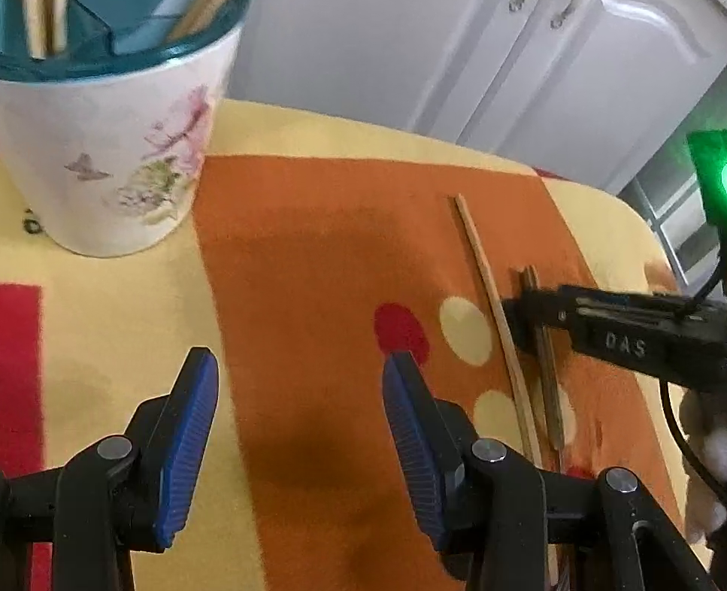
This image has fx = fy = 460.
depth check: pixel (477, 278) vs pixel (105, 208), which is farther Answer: pixel (477, 278)
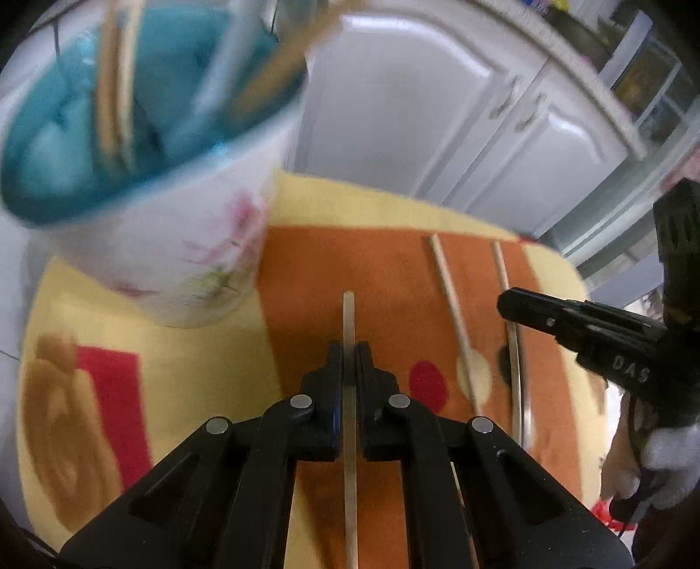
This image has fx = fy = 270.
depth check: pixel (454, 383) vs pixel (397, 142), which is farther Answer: pixel (397, 142)
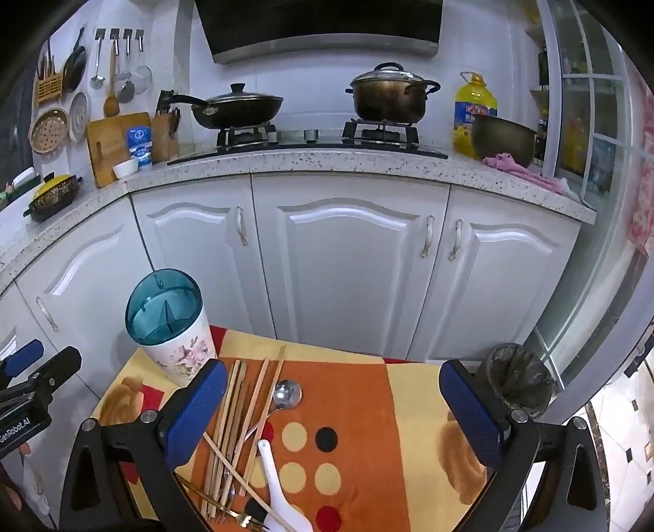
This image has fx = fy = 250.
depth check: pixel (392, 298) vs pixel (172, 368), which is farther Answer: pixel (392, 298)
